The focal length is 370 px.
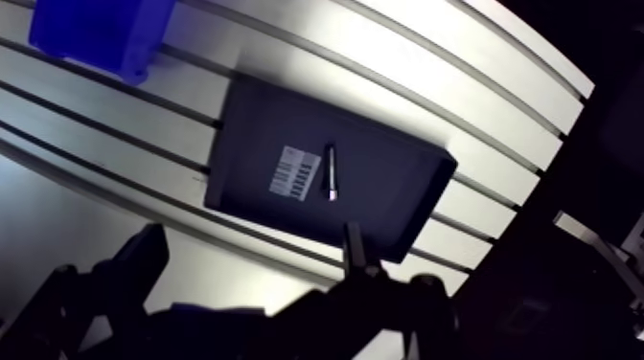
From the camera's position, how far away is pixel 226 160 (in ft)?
1.039

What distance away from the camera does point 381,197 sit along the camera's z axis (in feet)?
1.193

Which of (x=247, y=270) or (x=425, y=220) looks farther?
(x=247, y=270)

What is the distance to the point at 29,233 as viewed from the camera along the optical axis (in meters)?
0.376

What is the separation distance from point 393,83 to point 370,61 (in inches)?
1.31

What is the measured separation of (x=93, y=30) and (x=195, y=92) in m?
0.125

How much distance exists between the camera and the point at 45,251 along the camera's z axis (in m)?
0.388

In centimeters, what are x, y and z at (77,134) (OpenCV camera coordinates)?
(-25.8, -5.9, 32.8)

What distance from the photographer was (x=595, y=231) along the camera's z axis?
1.511 metres

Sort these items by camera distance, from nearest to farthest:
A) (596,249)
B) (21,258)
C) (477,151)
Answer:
(477,151) → (21,258) → (596,249)

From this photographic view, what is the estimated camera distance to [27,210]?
357 millimetres

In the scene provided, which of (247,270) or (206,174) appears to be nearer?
(206,174)

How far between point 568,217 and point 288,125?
1.711m

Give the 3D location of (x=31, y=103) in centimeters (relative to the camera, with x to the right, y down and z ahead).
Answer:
(-31.9, -9.6, 30.8)

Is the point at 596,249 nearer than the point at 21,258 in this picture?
No

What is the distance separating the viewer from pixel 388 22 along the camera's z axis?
0.296 m

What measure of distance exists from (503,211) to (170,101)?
374 mm

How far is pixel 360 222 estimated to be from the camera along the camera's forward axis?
1.241 feet

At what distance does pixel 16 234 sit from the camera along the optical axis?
14.80 inches

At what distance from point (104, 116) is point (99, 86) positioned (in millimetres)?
31

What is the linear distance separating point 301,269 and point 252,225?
0.079 meters

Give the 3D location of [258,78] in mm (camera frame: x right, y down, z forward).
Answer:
(-52, -97, 308)

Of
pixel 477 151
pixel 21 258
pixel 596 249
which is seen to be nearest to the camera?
pixel 477 151
